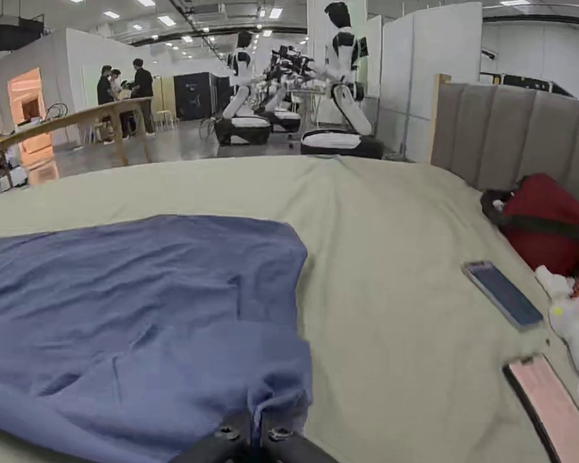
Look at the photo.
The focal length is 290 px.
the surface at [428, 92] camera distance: 102.7 inches.
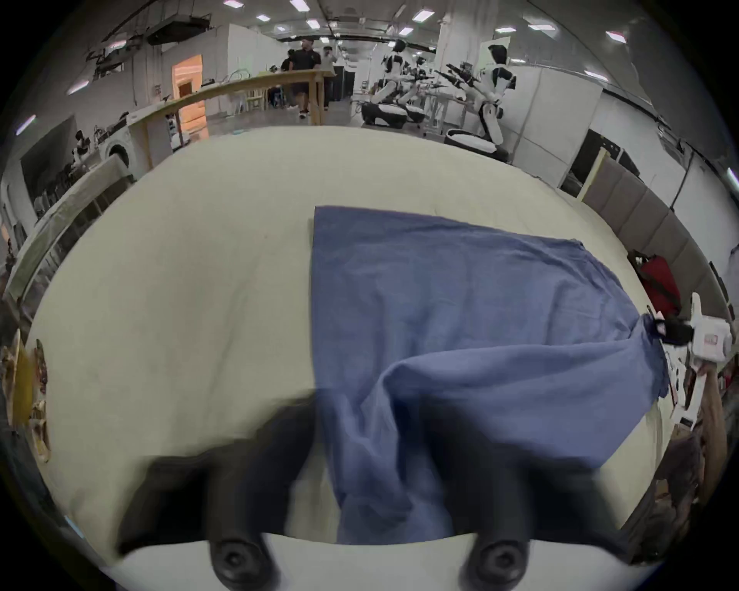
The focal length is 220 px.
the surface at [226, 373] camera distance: 5.1 inches.
